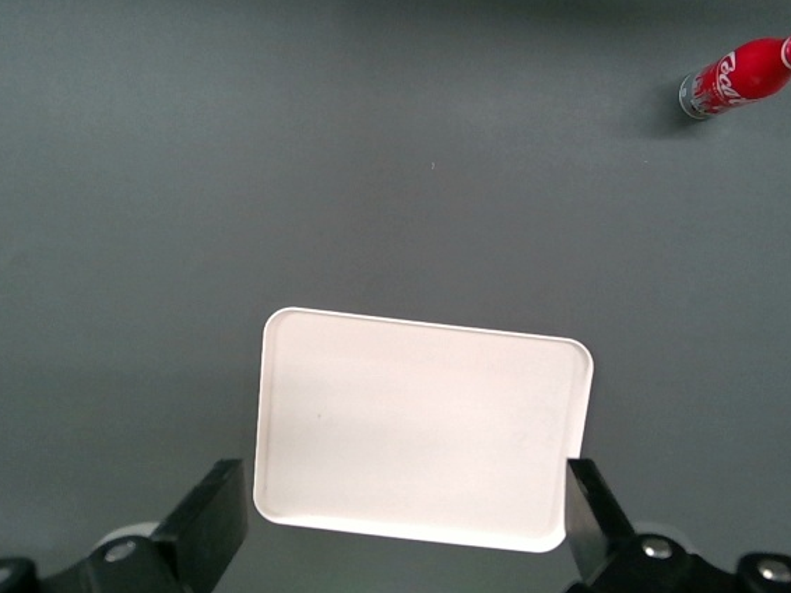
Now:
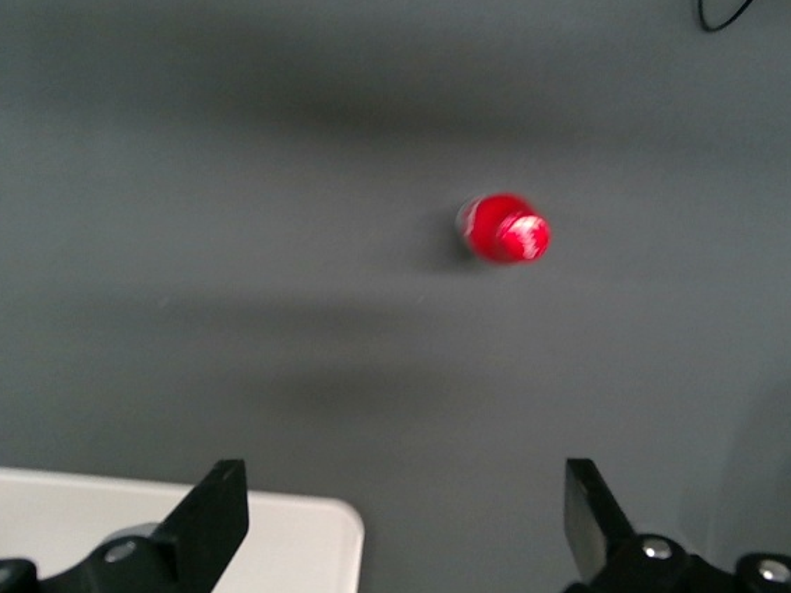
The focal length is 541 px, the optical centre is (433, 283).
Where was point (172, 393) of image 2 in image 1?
[435, 245]
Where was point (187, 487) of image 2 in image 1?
[443, 327]
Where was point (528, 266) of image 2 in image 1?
[738, 132]
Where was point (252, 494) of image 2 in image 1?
[497, 334]
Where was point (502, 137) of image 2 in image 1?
[719, 21]
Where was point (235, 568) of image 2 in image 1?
[481, 399]
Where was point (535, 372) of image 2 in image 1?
[742, 227]
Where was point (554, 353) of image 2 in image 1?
[758, 209]
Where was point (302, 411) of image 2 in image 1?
[543, 261]
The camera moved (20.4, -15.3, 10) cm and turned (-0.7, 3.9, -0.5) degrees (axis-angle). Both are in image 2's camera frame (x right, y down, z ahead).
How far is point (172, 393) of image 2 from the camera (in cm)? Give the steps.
Match in image 1: (435, 245)
Lens distortion: small
With the camera's turn undone = (435, 245) rotated by (0.7, -3.9, 0.5) degrees = (398, 238)
Shift in x = 398 - 172 = 226 px
Pixels from centre = 398 - 433 = -35 px
Depth = (focal length · move right - pixels from centre · move ahead) / shift = (541 · 20.4 - (-35) · 10) / 226 = (11036.4 - (-350)) / 226 = 11386.4 / 226 = 50.4 cm
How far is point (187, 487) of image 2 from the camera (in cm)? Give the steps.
Match in image 1: (443, 327)
Lens distortion: small
With the camera's turn undone = (443, 327) rotated by (0.7, -3.9, 0.5) degrees = (406, 320)
Shift in x = 406 - 187 = 219 px
Pixels from centre = 406 - 433 = -27 px
Depth = (focal length · move right - pixels from centre · move ahead) / shift = (541 · 20.4 - (-27) · 10) / 219 = (11036.4 - (-270)) / 219 = 11306.4 / 219 = 51.6 cm
